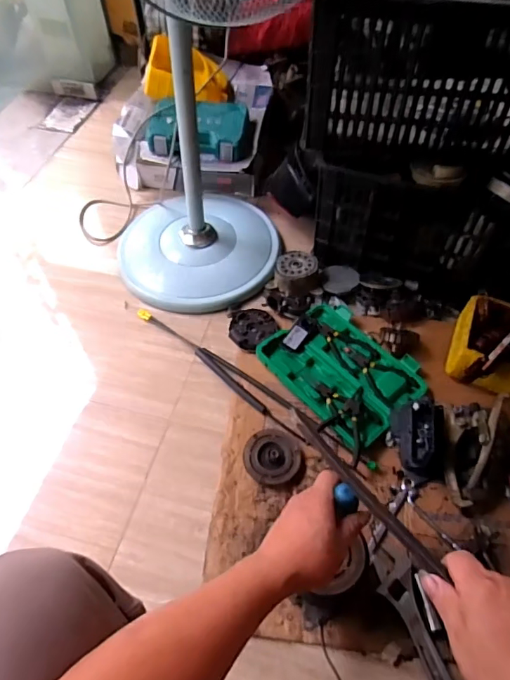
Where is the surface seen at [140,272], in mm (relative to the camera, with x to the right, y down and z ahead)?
(-279, -163, 1157)

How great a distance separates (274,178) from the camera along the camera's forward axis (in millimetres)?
1251

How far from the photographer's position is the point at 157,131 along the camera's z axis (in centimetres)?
124.3

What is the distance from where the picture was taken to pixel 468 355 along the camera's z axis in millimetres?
907

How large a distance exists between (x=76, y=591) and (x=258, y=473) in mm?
512

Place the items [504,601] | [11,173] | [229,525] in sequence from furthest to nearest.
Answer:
1. [11,173]
2. [229,525]
3. [504,601]

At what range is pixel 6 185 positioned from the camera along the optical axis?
148.0cm

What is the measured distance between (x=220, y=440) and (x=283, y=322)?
1.015ft

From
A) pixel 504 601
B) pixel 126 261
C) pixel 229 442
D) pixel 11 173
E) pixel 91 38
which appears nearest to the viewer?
pixel 504 601

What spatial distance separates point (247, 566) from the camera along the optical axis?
1.335 feet

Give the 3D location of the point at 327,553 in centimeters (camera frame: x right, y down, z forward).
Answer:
(6.7, 19.9, 44.4)

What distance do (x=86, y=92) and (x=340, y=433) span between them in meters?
1.53

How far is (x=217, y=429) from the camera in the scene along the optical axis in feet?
3.04

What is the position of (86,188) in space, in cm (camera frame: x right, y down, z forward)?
(-55.5, -49.9, 157.1)

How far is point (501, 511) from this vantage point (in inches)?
34.29

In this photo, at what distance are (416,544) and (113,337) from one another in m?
0.84

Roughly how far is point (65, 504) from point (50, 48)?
1.77 meters

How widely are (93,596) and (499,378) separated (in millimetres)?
808

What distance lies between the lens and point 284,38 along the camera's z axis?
1459 mm

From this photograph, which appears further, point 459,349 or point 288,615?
point 459,349

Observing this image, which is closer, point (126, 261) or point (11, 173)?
point (126, 261)

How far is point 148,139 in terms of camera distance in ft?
4.09

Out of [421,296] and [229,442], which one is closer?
[229,442]
